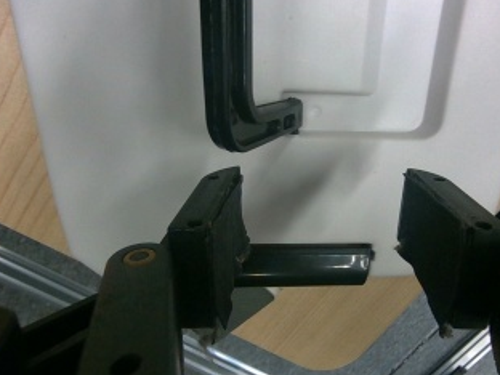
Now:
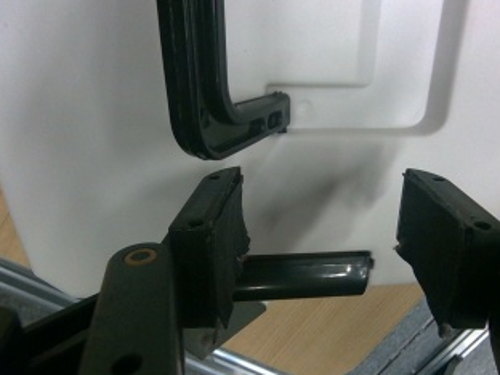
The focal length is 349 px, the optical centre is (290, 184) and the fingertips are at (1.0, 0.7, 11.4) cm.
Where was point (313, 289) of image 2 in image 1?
[316, 278]
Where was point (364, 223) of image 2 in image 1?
[366, 217]
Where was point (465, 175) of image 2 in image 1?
[461, 176]
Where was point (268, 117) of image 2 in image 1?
[283, 119]
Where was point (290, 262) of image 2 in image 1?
[295, 251]
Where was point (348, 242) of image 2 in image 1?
[350, 235]
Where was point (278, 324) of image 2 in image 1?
[285, 313]
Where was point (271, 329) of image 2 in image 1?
[278, 318]
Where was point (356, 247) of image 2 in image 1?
[358, 239]
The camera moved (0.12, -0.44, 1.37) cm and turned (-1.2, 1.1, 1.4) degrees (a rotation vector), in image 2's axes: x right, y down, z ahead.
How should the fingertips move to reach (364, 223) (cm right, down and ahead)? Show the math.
Match in image 1: (366, 217)
Lens distortion: small
Corrected for the turn = (366, 217) rotated by (1.2, -1.1, -1.4) degrees = (360, 208)
Shift in y = 208 − 223 = -15 px
Pixels from centre = 208 − 184 = 24 px
Depth = (focal length × move down − pixels from centre × move ahead) / shift = (349 × (-0.44) − 24 × 1.37) / (-15) = (-153.56 − 32.88) / (-15) = -186.44 / (-15) = 12.4 cm
Right of the camera = (x − centre x) × depth / focal length = (364 − 290) × 12.4 / 349 = 2.6 cm
Down from the camera = (y − centre y) × depth / focal length = (223 − 184) × 12.4 / 349 = 1.4 cm
From the fingertips = (right, down, depth) − fingertips = (2.6, 1.4, 12.4) − (1.0, 0.7, 11.4) = (1.6, 0.7, 1.0) cm
Would closing now pinch that exact spot? maybe
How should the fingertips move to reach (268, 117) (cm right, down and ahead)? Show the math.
Match in image 1: (283, 119)
Lens distortion: small
Corrected for the turn = (283, 119) rotated by (1.2, -1.1, -1.4) degrees = (275, 112)
Shift in x = 275 − 268 = 7 px, too small to triangulate
Depth ≈ 9.2 cm
Right of the camera = (x − centre x) × depth / focal length = (268 − 290) × 9.2 / 349 = -0.6 cm
Down from the camera = (y − centre y) × depth / focal length = (117 − 184) × 9.2 / 349 = -1.8 cm
From the fingertips = (right, down, depth) − fingertips = (-0.6, -1.8, 9.2) − (1.0, 0.7, 11.4) = (-1.6, -2.5, -2.2) cm
Would closing now pinch that exact spot? no
